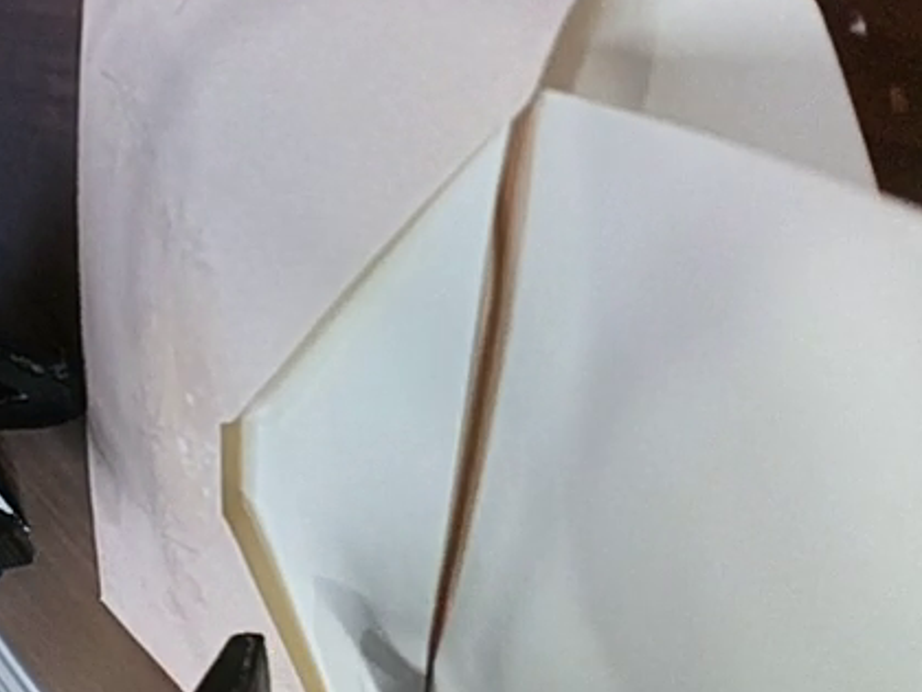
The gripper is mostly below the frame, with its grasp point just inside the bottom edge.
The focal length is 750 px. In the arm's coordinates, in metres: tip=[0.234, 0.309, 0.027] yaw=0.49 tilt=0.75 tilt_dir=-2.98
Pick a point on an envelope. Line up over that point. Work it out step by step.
Envelope: at (310, 82)
Going straight down, the gripper lands at: (422, 633)
Error right in the picture ~ -0.021 m
Error up in the picture ~ 0.078 m
Picture right, in the arm's axes = (cos(yaw), sin(yaw)) = (cos(0.49), sin(0.49)) = (0.882, 0.471)
Picture up, in the arm's axes = (-sin(yaw), cos(yaw)) = (-0.471, 0.882)
Move = error right * picture right + error up * picture up = -0.021 * (0.882, 0.471) + 0.078 * (-0.471, 0.882) = (-0.055, 0.059) m
New position = tip + move = (0.234, 0.309) + (-0.055, 0.059) = (0.179, 0.368) m
Distance to move = sqrt((-0.055)**2 + 0.059**2) = 0.081 m
Lined up before moving (within 0.02 m)? 0.081 >= 0.02, so no
